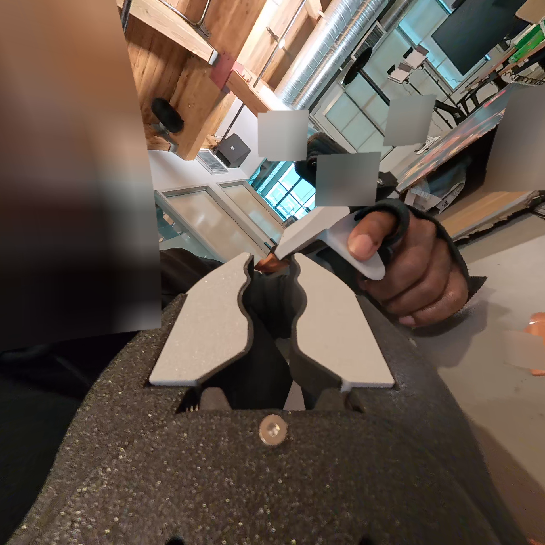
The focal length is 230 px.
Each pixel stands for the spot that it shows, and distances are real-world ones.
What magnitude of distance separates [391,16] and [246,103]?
4156 millimetres

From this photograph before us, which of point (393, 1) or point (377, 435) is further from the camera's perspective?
point (393, 1)

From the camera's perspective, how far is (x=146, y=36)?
2.339m

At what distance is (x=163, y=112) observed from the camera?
2912 millimetres

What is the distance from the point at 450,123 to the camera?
12.574ft

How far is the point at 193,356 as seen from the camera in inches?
2.72

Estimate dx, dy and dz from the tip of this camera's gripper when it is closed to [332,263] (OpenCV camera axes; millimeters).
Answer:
(50, 2, 45)

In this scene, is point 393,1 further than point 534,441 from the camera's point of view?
Yes

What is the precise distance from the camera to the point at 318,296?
0.307 ft

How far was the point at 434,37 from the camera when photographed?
399.9cm

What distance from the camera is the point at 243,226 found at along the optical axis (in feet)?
11.531

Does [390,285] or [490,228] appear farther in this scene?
[490,228]

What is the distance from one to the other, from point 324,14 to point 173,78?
2605mm

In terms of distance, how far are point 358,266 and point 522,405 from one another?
111 millimetres

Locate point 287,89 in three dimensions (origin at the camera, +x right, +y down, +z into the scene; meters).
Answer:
(0.267, -3.218, 4.022)

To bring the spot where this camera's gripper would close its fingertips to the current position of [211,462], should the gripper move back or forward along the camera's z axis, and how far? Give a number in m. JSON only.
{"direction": "back", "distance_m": 0.099}

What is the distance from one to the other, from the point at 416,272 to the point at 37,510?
0.191m

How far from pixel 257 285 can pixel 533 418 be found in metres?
0.360

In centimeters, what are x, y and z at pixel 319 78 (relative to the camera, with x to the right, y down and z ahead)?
(88.6, -364.4, 428.8)

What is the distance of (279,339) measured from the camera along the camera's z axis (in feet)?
1.468

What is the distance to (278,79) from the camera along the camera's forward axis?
4.479m

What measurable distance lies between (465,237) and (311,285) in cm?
28.8

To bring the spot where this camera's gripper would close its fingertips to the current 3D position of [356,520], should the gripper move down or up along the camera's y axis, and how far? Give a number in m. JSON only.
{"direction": "down", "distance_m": 0.051}

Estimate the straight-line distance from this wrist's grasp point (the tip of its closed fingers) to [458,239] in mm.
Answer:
252

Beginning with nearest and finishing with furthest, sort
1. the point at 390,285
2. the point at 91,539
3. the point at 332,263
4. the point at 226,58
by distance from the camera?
1. the point at 91,539
2. the point at 390,285
3. the point at 332,263
4. the point at 226,58

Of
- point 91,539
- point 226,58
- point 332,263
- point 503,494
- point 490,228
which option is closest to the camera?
point 91,539

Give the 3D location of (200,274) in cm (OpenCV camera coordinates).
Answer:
(-11.4, 0.4, 36.4)
